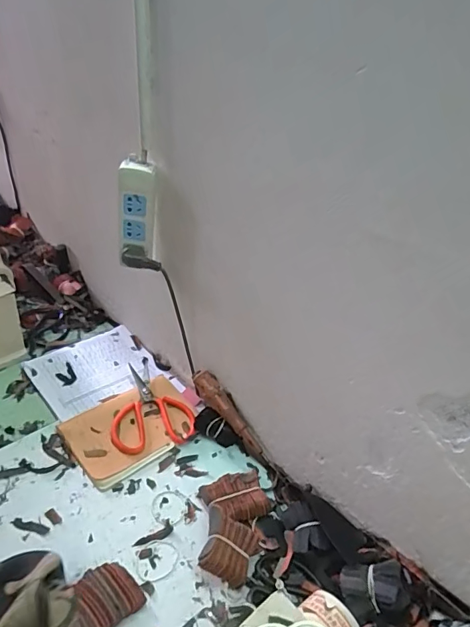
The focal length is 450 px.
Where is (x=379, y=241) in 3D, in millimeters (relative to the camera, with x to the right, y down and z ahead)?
(143, -71, 448)

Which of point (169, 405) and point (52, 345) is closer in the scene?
point (169, 405)

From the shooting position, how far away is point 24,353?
0.85m

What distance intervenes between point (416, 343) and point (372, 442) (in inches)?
5.90

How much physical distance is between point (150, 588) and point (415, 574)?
323mm

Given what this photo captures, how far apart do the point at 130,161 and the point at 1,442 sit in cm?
46.8

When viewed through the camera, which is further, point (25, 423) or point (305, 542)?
point (25, 423)

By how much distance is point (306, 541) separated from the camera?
0.59 metres

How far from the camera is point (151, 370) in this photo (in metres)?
0.84

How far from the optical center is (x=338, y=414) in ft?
1.88

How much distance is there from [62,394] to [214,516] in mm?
355

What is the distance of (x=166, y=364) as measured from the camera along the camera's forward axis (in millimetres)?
861

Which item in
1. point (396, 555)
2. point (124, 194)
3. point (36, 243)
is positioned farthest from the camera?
point (36, 243)

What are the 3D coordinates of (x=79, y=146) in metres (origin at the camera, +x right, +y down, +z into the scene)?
(-0.327, -0.350, 0.948)

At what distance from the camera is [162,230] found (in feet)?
2.26

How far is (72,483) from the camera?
65.3cm

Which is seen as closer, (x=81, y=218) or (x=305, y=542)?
(x=305, y=542)

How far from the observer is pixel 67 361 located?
841mm

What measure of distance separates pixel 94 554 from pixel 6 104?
981mm

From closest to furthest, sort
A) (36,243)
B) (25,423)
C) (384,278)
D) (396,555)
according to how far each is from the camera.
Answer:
(384,278) → (396,555) → (25,423) → (36,243)

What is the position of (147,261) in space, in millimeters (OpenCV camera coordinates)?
(-137, -81, 704)

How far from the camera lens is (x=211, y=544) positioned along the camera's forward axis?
56.9 cm

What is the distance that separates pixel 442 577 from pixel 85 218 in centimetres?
106.0
